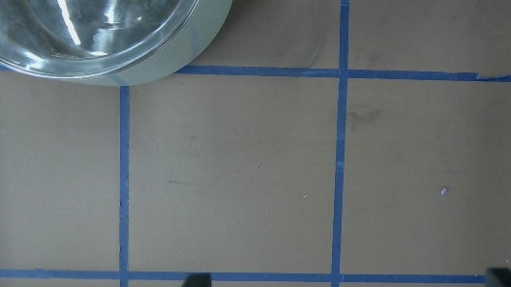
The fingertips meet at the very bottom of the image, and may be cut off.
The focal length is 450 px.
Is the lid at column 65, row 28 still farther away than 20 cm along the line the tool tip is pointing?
yep
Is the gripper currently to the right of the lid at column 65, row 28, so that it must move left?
yep
